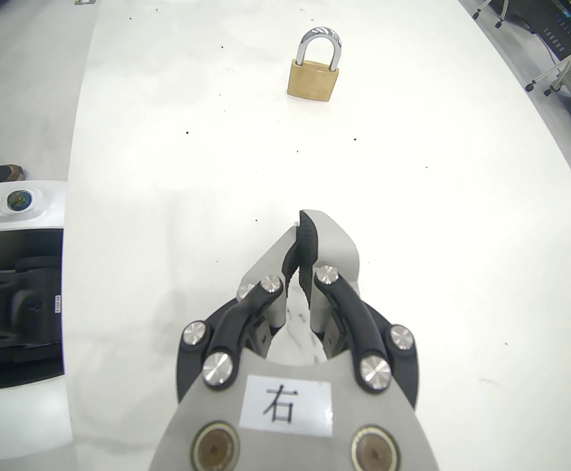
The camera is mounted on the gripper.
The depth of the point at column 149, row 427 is 120 millimetres.
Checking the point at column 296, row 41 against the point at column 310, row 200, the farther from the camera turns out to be the point at column 296, row 41.
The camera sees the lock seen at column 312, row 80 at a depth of 205 millimetres.
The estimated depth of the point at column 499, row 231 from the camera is 203 millimetres.
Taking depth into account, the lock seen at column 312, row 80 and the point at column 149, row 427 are 303 millimetres apart.
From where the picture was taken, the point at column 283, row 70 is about 231 millimetres away.
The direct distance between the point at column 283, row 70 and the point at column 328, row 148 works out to 108 millimetres.
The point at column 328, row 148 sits 206 millimetres from the camera.
